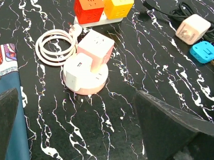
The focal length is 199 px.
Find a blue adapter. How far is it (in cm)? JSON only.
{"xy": [204, 52], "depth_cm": 51.4}
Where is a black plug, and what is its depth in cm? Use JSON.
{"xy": [146, 4], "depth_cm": 63.0}
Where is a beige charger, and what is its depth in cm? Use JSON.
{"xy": [192, 29], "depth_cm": 53.0}
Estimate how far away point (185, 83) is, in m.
0.48
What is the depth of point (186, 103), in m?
0.45
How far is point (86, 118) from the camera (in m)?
0.40
